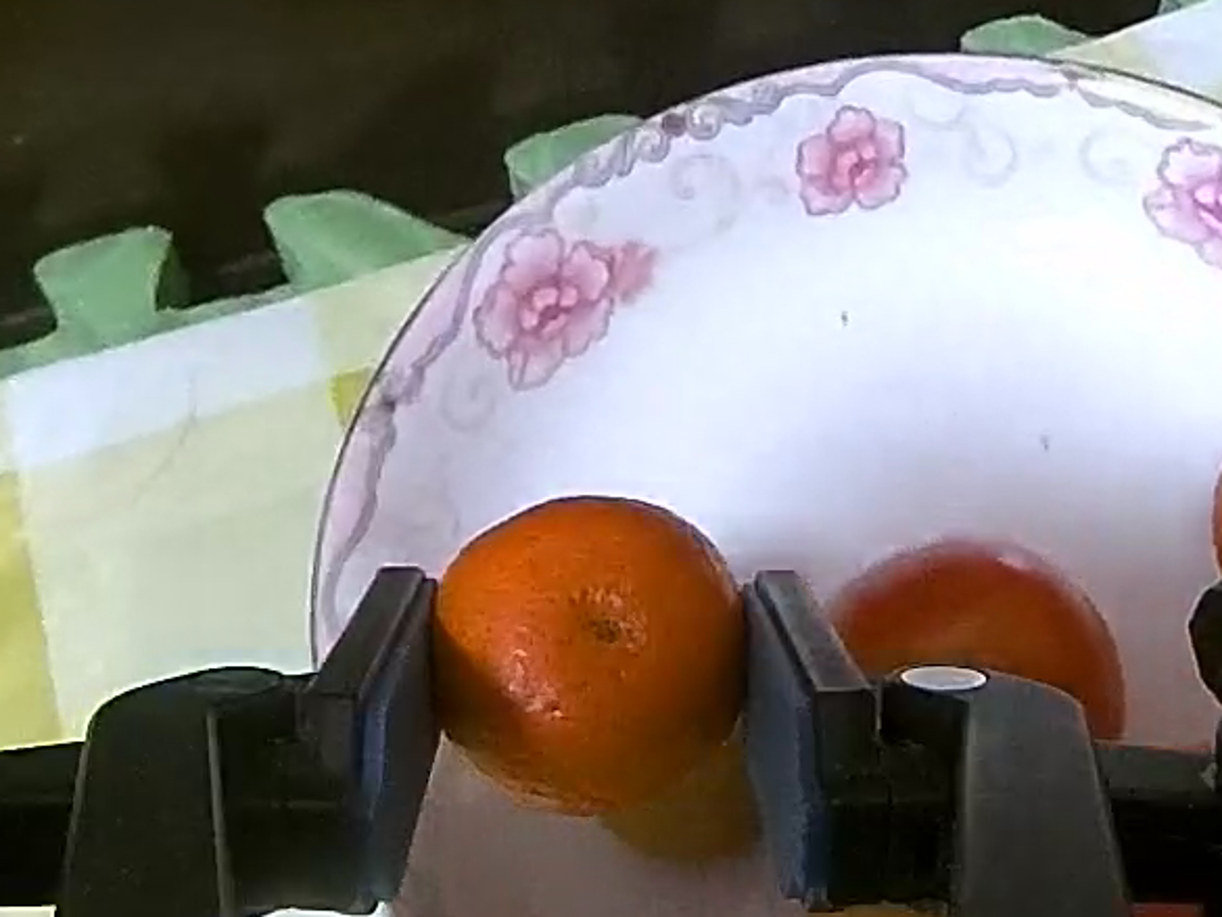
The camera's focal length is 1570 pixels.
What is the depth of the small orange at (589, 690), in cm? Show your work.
Real span ~ 3.0 cm
Edges: (589, 498), (589, 813)
Span in the image = 813 - 498 = 315 px
Depth = focal length * real span / span in the image = 1570 * 3.0 / 315 = 15.0 cm
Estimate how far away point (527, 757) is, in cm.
14.0
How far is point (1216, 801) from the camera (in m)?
0.092
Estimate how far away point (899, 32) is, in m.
0.304
